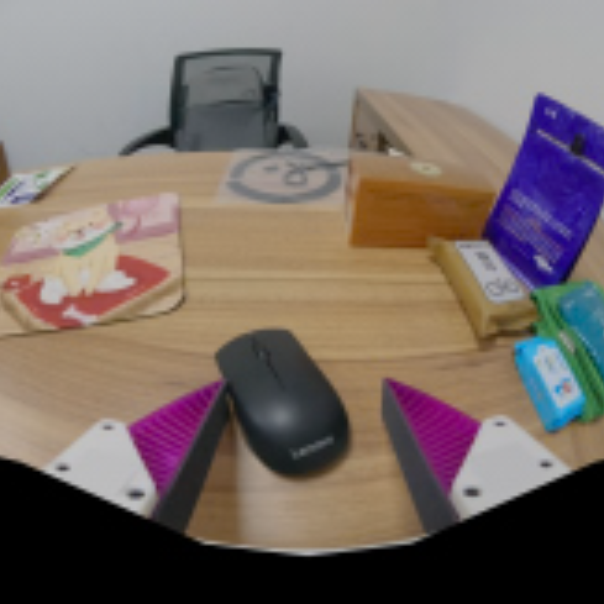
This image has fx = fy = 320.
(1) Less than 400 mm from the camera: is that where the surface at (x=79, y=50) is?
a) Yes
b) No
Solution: b)
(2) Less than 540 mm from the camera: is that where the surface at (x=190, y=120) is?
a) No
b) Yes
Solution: a)
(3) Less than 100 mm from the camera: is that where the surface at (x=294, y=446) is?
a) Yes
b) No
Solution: b)
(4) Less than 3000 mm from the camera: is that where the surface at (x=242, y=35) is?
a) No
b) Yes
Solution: b)
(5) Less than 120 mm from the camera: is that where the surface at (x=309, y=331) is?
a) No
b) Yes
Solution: a)
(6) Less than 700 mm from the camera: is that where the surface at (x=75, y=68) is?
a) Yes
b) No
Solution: b)
